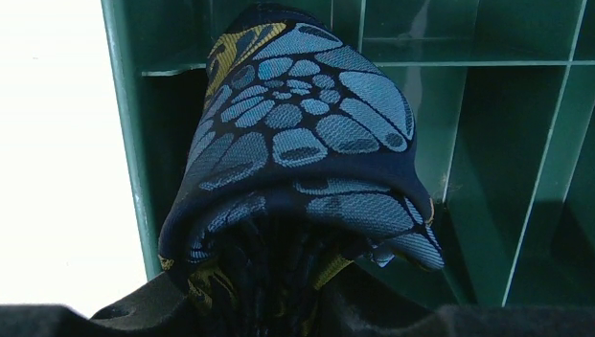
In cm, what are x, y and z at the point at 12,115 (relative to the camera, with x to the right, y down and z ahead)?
(-13.6, -2.5, 19.0)

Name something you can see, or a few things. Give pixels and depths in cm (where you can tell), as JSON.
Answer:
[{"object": "green divided tray", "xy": [527, 144], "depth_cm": 14.1}, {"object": "rolled navy tie", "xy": [302, 135]}]

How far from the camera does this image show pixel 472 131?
0.603 ft

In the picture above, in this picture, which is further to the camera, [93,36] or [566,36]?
[93,36]

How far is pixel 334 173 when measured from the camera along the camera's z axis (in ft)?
0.241

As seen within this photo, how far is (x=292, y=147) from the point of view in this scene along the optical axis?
75 mm

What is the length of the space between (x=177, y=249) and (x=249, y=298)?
2.1 cm

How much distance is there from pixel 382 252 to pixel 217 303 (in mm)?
33

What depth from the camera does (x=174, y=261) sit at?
7.2 cm

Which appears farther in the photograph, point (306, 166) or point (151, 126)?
point (151, 126)

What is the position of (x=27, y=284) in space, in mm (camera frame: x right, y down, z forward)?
(-156, 67, 226)

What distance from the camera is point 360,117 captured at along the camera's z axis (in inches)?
3.39

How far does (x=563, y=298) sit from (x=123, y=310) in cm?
20.9

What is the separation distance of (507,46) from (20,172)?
0.224 meters

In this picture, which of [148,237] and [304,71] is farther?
[148,237]

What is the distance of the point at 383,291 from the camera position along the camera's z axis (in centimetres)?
8.5

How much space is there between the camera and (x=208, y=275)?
0.249 ft

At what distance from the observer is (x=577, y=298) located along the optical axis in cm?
20.2
